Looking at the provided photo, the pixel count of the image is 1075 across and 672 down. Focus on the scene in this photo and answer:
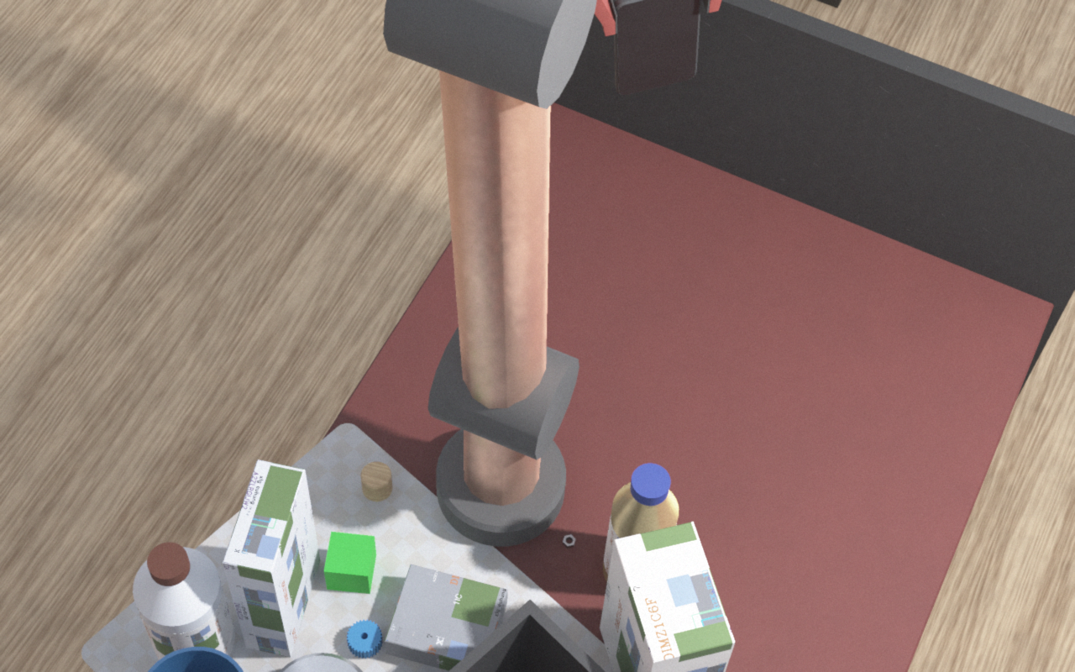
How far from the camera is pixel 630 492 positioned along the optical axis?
1.346 meters

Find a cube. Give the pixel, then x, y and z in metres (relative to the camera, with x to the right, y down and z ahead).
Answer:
[350, 562], at (-0.152, 0.184, 1.418)

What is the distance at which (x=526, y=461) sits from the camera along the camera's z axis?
55.14 inches

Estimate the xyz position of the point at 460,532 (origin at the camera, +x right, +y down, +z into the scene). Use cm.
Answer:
(-6.5, 16.5, 146.8)

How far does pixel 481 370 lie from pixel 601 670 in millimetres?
240

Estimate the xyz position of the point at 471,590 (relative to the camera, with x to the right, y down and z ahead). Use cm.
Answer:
(-5.4, 20.7, 141.7)

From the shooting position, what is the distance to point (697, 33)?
1.403m

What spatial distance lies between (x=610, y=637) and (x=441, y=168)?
4.738 ft

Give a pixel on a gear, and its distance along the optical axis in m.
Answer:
(364, 639), 1.407 m

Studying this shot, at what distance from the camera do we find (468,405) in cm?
131.9

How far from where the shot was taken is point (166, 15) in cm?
288.2

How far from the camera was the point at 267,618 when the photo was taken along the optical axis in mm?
1350

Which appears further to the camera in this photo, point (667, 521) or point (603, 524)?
point (603, 524)

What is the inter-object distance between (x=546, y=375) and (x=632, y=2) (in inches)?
11.59

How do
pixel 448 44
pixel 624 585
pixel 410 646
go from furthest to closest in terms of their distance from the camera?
pixel 410 646 > pixel 624 585 > pixel 448 44

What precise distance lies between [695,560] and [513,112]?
44.0 cm

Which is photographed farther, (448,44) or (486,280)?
(486,280)

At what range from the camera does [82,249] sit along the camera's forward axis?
8.618 feet

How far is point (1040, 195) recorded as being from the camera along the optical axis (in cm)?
151.8
